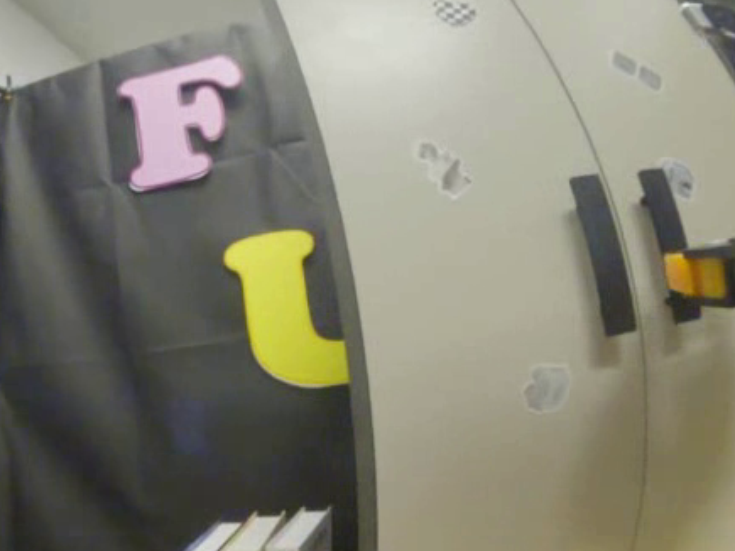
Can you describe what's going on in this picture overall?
A pale cabinet with dark handles fills the right side, with several grey and patterned patches stuck on its surface. To the left is a creased black backdrop decorated with big colourful letters, and the tops of some books show at the bottom. Part of a dark and orange gripper reaches in from the right edge, by one of the handles.
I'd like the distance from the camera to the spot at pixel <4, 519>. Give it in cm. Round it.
~76cm.
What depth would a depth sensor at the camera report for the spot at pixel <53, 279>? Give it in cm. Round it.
~94cm.
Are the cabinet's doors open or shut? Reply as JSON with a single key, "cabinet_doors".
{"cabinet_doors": "shut"}
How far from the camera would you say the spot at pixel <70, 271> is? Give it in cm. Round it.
~96cm.
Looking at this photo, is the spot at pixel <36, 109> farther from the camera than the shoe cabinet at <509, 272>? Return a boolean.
True
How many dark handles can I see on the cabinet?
There are two dark handles on the cabinet.
